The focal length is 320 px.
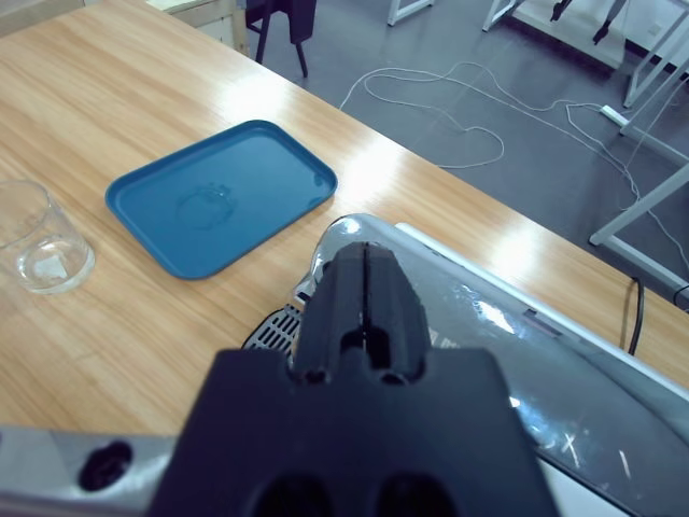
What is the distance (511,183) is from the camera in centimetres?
169.2

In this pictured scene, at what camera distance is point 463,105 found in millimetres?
1981

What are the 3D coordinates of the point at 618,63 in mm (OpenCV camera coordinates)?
(2315, -1842, 2702)

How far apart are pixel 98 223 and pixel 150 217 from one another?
1.99 inches

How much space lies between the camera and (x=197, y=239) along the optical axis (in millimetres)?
349

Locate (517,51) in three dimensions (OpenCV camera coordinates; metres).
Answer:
(1.319, -1.795, 2.547)

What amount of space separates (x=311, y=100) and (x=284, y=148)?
125 millimetres

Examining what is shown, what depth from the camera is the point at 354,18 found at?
228.5 centimetres

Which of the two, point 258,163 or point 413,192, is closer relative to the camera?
point 258,163

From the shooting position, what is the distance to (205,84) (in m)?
0.483

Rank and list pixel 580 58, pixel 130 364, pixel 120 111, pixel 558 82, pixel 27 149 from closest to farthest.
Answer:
pixel 130 364, pixel 27 149, pixel 120 111, pixel 558 82, pixel 580 58

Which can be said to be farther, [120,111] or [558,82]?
[558,82]

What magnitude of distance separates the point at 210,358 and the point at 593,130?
2.759m

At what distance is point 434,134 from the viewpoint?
5.844 ft

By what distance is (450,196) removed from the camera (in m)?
0.458

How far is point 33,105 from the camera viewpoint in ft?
1.319

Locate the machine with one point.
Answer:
[507,324]

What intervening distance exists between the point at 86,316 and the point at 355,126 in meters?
0.421
